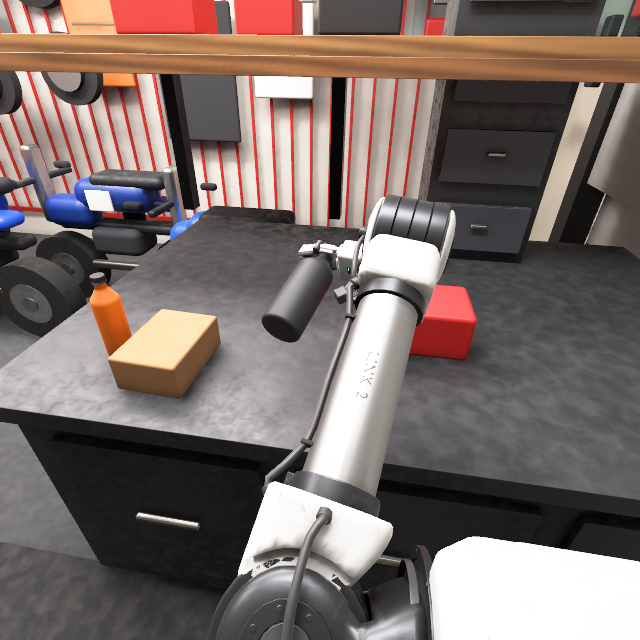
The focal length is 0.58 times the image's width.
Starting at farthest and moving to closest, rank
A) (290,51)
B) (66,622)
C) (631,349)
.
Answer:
(66,622)
(290,51)
(631,349)

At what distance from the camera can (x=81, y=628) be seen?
1192mm

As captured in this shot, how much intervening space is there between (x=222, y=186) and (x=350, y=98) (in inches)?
51.85

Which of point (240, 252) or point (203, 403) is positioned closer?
point (203, 403)

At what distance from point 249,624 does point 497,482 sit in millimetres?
614

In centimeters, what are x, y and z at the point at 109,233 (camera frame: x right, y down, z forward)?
(-143.6, -59.0, 261.5)

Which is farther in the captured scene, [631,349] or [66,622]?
[66,622]

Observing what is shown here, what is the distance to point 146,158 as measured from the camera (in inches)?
136.48

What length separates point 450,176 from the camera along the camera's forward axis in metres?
1.359

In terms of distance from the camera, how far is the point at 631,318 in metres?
1.179

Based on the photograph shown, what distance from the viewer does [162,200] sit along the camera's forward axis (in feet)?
8.385

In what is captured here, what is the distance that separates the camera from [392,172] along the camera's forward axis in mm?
3198

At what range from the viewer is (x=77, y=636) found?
3.855ft

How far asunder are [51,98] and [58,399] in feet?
12.047

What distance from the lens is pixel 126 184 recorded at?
8.000 feet

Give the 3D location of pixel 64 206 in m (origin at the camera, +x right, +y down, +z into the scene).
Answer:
(-1.694, -0.752, 2.542)

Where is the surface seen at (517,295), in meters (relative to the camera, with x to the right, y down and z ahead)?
(0.665, -0.083, 1.292)

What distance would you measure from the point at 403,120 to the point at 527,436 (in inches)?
111.91

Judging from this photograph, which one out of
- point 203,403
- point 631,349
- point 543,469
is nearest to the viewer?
point 543,469

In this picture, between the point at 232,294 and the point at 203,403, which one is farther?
the point at 232,294

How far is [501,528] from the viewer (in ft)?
2.700

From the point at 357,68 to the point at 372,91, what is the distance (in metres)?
2.134

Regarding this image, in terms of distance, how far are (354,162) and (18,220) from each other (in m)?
2.372
